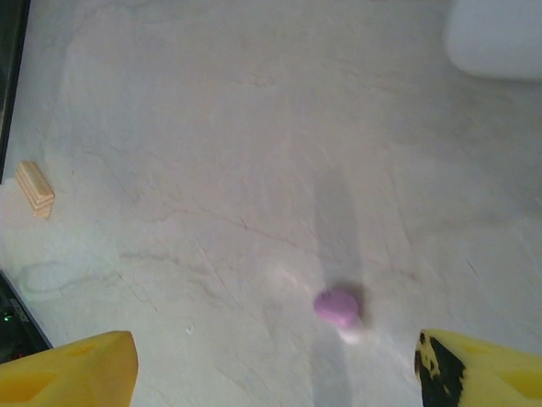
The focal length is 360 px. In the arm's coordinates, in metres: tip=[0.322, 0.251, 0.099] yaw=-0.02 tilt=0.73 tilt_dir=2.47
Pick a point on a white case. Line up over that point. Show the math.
White case: at (513, 28)
Going straight down, the gripper lands at: (385, 283)
Gap right in the picture ≈ 0.048 m
Gap up in the picture ≈ 0.091 m
Picture right, in the arm's axes = (cos(yaw), sin(yaw)) = (cos(-0.02), sin(-0.02)) = (1.000, -0.020)
Picture up, in the arm's axes = (-sin(yaw), cos(yaw)) = (0.020, 1.000)
Move = gap right × picture right + gap up × picture up = 0.048 × (1.000, -0.020) + 0.091 × (0.020, 1.000) = (0.050, 0.090) m
New position = tip + move = (0.322, 0.251) + (0.050, 0.090) = (0.372, 0.341) m
Length of the move = √(0.050² + 0.090²) = 0.103 m
Already lined up (within 0.02 m)? 0.103 ≥ 0.02, so no
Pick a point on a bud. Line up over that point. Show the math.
Bud: at (335, 307)
Going straight down, the gripper lands at: (385, 283)
Gap right in the picture ≈ -0.020 m
Gap up in the picture ≈ -0.011 m
Picture right, in the arm's axes = (cos(yaw), sin(yaw)) = (cos(-0.02), sin(-0.02)) = (1.000, -0.020)
Picture up, in the arm's axes = (-sin(yaw), cos(yaw)) = (0.020, 1.000)
Move = gap right × picture right + gap up × picture up = -0.020 × (1.000, -0.020) + (-0.011) × (0.020, 1.000) = (-0.020, -0.011) m
New position = tip + move = (0.322, 0.251) + (-0.020, -0.011) = (0.302, 0.240) m
Length of the move = √((-0.020)² + (-0.011)²) = 0.023 m
Already lined up (within 0.02 m)? 0.023 ≥ 0.02, so no
